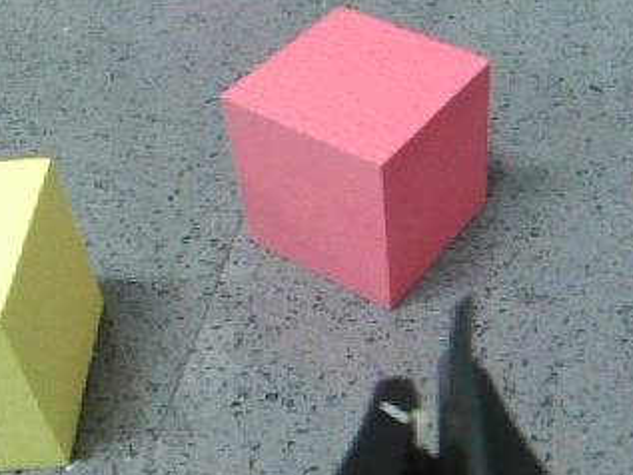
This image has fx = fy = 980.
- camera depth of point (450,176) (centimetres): 31.0
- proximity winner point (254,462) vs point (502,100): point (254,462)
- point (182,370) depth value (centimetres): 30.4
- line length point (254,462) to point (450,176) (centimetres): 10.5
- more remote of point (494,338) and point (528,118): point (528,118)
